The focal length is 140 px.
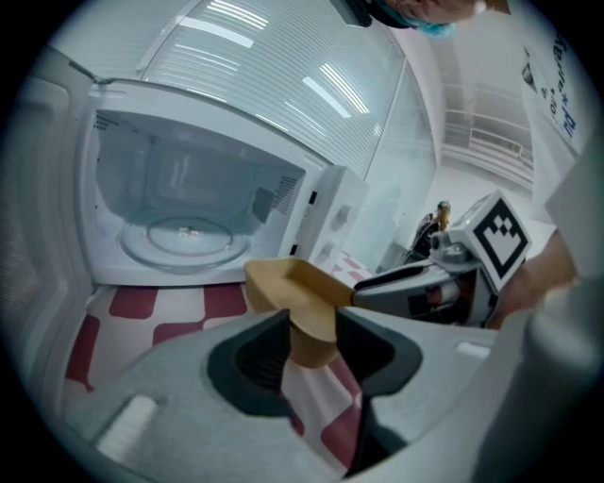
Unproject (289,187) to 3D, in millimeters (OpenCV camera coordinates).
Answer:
(-30, -98, 252)

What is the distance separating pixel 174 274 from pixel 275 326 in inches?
7.05

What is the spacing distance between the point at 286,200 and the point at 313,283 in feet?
0.506

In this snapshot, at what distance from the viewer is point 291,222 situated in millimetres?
246

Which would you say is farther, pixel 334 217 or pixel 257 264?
pixel 334 217

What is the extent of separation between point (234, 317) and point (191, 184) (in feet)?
1.179

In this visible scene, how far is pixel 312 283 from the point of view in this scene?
0.221 m

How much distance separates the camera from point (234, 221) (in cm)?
39.2

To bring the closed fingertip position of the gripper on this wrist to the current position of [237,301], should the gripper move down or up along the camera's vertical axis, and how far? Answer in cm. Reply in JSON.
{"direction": "down", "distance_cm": 5.0}

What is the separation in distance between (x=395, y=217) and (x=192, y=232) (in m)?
1.944

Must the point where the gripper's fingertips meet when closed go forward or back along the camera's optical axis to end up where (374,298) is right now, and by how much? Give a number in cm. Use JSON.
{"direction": "forward", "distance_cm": 2.1}

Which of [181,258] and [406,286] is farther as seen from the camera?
[181,258]

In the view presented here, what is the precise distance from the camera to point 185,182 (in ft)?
0.981

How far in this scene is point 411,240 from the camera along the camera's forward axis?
2.491m

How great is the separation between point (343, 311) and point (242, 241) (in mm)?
265

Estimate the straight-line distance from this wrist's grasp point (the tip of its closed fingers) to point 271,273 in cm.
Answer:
11.6

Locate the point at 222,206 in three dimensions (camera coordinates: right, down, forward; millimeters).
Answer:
(-253, -104, 391)

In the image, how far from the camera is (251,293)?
15.7 cm

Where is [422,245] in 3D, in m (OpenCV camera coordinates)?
(1.487, 0.071, 1.517)

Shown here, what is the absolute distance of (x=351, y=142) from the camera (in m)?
0.703

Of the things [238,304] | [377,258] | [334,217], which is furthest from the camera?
[377,258]

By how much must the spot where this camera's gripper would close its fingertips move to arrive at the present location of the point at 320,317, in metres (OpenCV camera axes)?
(0.011, 0.046, 0.059)

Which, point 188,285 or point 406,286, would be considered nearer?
point 406,286

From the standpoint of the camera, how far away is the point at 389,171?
1.066 metres

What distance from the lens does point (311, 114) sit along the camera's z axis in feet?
1.659

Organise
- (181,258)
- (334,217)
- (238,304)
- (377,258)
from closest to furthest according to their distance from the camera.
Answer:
(181,258), (238,304), (334,217), (377,258)

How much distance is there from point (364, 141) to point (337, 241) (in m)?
0.835
